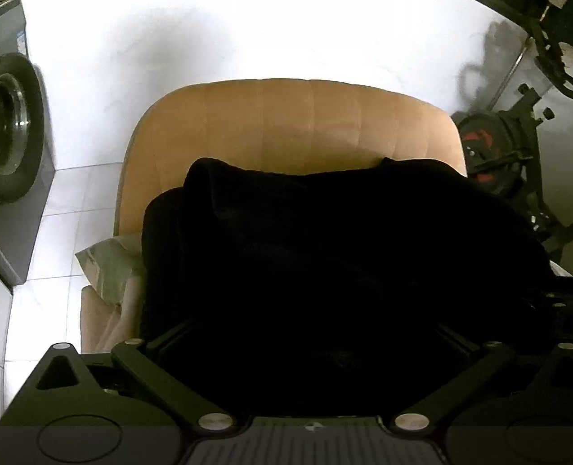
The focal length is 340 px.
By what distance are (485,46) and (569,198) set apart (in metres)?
0.89

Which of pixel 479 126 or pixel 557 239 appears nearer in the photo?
pixel 557 239

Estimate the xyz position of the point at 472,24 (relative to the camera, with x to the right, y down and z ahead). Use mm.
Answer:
(857, -1005, 1192)

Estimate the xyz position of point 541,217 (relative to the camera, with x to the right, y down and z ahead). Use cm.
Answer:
(102.2, -6.8, 107.8)

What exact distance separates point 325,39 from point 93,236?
46.19 inches

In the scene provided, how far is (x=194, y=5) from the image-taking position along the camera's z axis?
1.00 m

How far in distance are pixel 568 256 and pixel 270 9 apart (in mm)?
1591

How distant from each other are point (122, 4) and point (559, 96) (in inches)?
80.08

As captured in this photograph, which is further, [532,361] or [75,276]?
[75,276]

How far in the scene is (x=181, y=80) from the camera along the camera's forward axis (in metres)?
1.22

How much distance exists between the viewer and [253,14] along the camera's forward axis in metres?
1.08

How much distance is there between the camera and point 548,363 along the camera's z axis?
2.54 inches

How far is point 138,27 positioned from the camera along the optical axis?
3.297ft

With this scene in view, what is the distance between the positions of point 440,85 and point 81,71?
1649 millimetres

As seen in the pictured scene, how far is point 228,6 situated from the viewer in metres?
1.03

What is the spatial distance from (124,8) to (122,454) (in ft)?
4.48

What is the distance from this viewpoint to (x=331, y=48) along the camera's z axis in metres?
1.25

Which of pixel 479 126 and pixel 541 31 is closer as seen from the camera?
pixel 541 31

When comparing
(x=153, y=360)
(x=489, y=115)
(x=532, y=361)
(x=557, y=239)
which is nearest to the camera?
(x=532, y=361)

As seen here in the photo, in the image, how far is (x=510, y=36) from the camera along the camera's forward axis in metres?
1.23

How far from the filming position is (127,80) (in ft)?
3.77

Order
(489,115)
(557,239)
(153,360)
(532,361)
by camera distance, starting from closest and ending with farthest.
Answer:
(532,361), (153,360), (557,239), (489,115)

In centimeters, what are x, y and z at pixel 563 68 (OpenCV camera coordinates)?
(115.8, -72.4, 93.9)
